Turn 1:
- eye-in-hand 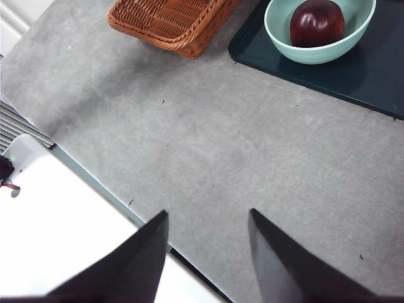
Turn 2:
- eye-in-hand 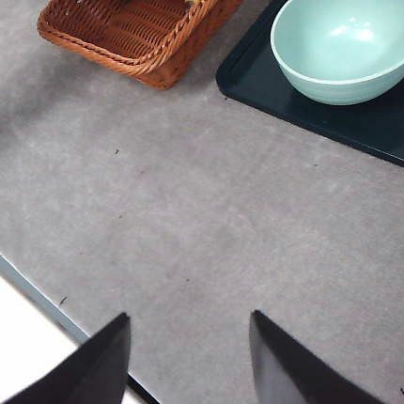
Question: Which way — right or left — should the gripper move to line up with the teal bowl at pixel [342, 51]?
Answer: right

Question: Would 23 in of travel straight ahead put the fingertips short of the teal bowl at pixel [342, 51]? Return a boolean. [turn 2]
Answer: false

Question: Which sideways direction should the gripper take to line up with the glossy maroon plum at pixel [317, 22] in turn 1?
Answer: right

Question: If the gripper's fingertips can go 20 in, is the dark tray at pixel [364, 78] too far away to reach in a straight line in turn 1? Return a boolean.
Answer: false

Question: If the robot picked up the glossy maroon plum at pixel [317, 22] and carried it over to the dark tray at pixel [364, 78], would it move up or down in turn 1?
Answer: down

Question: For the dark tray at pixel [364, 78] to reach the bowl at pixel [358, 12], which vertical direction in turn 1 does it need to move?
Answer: up

